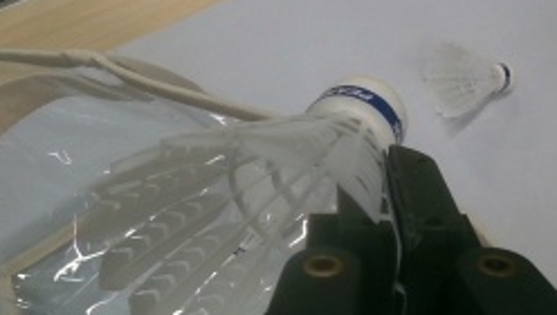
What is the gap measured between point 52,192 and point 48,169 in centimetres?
1.9

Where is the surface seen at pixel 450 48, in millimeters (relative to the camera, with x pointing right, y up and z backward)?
(163, 103, -446)

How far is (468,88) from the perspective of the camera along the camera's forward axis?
1.418ft

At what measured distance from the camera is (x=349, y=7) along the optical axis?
0.461 m

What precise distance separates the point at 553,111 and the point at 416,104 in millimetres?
133

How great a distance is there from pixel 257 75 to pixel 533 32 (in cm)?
28.0

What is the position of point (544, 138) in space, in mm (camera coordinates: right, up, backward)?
(241, 17, -417)

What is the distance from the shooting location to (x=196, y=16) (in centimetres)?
44.8

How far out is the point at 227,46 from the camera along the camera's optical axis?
438mm

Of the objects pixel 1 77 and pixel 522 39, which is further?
pixel 522 39

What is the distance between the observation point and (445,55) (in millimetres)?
444

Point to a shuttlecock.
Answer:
[308,158]

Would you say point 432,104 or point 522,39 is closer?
point 432,104

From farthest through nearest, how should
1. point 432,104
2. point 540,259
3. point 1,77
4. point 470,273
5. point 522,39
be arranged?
1. point 522,39
2. point 432,104
3. point 540,259
4. point 1,77
5. point 470,273

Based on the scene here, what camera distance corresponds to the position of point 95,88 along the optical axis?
254 mm

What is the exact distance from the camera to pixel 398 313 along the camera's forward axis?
80 millimetres

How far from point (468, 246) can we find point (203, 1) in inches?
17.46

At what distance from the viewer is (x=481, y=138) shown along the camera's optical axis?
0.414 metres
